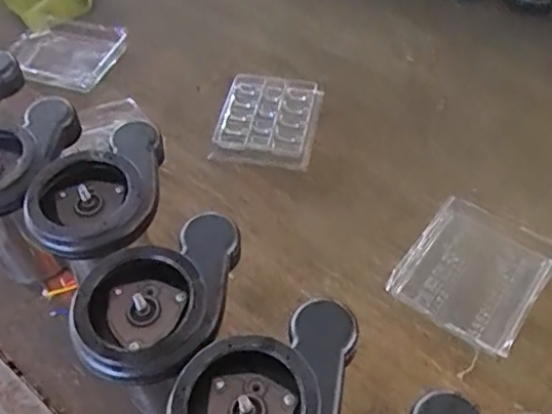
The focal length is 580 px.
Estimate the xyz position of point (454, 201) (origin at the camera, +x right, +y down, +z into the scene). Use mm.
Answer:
(226, -7, 735)

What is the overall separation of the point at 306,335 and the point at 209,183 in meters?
0.377

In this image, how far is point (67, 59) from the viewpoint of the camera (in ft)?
3.299

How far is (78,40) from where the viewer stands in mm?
1012

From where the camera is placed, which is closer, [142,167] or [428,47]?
[142,167]

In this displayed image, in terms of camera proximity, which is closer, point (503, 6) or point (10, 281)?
point (10, 281)

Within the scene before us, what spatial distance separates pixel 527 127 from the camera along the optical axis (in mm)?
842

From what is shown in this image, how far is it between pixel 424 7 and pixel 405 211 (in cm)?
50.2

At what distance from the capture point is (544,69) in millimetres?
947

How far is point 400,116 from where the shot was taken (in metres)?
0.874

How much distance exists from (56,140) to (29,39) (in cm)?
49.0

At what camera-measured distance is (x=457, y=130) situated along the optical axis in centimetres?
84.4

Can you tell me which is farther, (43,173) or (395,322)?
(395,322)

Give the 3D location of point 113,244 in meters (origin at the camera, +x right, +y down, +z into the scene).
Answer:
(-0.152, 0.035, 0.542)

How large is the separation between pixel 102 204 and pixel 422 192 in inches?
16.87

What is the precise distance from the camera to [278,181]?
805 mm

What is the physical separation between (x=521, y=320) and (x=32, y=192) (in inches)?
20.96

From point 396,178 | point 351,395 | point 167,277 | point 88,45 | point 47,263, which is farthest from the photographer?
point 88,45

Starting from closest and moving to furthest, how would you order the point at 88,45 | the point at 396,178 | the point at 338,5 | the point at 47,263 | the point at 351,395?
the point at 351,395 → the point at 47,263 → the point at 396,178 → the point at 88,45 → the point at 338,5

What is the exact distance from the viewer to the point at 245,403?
0.427m

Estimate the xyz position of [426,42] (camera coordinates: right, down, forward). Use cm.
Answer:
(26.2, -28.7, 100.9)

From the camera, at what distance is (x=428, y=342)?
65.0 cm

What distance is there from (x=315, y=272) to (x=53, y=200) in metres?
0.314
